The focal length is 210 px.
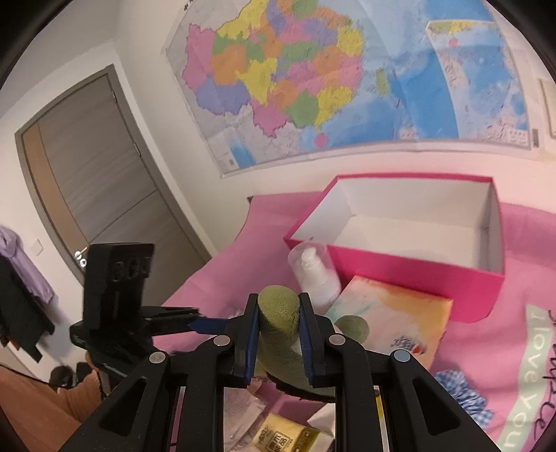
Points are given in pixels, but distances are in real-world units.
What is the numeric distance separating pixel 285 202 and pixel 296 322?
0.48 metres

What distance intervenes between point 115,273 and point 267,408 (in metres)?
0.21

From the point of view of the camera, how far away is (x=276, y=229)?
0.55 metres

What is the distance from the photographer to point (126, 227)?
112.2 centimetres

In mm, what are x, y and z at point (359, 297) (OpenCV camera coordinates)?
(84, 55, 210)

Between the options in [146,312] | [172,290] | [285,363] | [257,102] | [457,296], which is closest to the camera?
[285,363]

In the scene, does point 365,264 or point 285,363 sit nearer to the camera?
point 285,363

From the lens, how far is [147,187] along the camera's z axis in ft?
3.87

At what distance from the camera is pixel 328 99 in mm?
314

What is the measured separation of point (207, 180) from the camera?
91.4 centimetres

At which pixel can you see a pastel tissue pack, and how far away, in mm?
(392, 319), 171 mm

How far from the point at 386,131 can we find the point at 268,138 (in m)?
0.30

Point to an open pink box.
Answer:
(409, 240)

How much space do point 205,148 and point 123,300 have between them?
2.453ft

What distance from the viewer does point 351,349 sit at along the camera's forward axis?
0.07 m

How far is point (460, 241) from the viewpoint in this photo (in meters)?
0.24

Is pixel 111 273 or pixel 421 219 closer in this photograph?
pixel 111 273

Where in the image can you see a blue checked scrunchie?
[462,396]

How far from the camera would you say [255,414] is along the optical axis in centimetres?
17.0

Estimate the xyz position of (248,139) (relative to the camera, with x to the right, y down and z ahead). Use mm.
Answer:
(-85, -292, 542)
